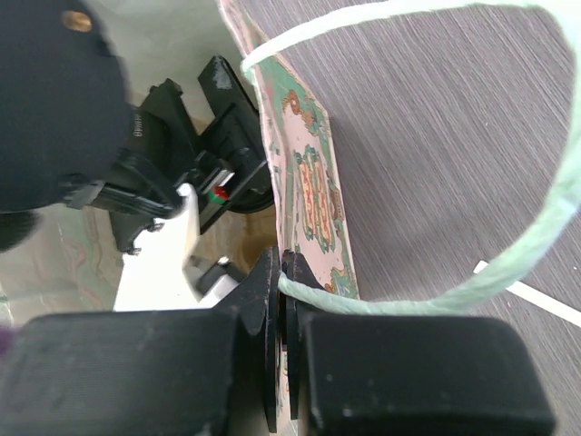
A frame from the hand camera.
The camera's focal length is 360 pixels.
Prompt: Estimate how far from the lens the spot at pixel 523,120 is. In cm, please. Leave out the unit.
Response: 33.8

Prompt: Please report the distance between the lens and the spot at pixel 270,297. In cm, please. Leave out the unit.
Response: 9.4

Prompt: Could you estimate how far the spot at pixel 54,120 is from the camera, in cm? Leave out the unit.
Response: 12.6

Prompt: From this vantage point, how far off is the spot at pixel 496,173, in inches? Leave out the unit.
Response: 13.5

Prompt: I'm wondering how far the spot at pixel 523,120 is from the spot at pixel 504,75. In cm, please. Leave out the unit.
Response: 4.8

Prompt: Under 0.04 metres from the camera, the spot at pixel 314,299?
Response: no

